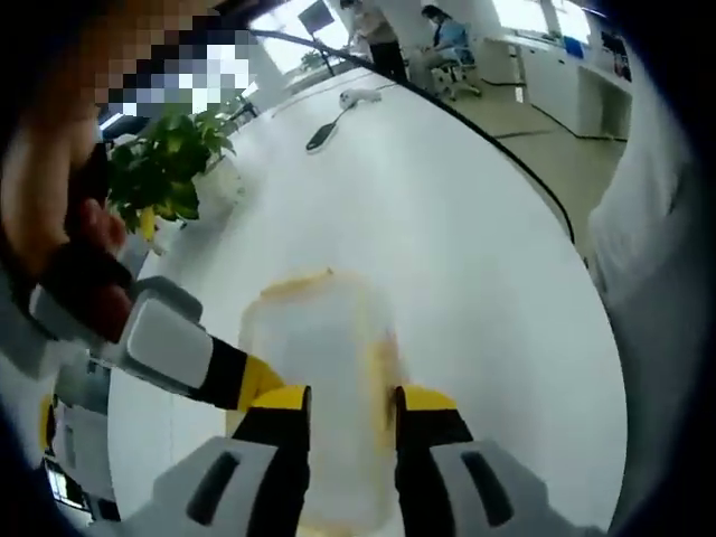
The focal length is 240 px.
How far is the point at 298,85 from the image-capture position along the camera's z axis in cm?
232.2

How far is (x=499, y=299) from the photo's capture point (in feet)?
0.573

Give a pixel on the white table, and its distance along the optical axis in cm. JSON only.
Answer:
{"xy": [469, 256], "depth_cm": 20.6}

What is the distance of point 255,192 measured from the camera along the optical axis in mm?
463

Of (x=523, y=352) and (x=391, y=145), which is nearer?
(x=523, y=352)

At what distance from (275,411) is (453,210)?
25.0 centimetres

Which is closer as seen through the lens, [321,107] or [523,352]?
[523,352]

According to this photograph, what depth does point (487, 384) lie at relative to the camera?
0.479 ft

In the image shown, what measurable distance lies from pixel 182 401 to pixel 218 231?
35.3 centimetres

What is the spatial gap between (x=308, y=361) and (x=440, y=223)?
0.647 feet

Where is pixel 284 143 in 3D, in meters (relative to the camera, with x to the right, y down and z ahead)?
(-0.198, -0.386, 0.580)

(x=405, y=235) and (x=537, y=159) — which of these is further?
(x=537, y=159)

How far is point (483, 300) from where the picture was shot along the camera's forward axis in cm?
18.0

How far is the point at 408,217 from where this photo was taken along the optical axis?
0.846ft

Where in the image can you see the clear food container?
(324, 392)

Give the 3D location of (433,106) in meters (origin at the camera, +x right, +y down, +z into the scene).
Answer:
(0.176, -0.377, 0.397)

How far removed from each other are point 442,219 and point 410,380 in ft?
0.551

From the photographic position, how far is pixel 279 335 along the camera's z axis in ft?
0.806

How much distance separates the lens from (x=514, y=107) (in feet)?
5.204
